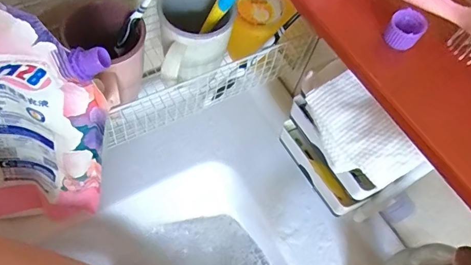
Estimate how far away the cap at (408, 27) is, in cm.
24.6
